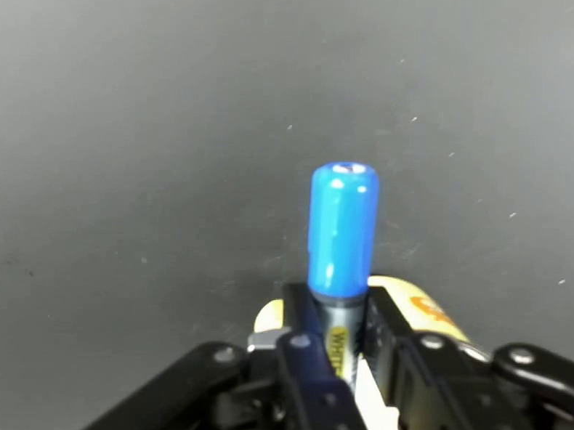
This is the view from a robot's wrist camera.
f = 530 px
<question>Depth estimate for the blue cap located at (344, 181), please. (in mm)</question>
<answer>148 millimeters.</answer>
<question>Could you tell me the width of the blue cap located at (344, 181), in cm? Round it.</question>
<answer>2 centimeters.</answer>
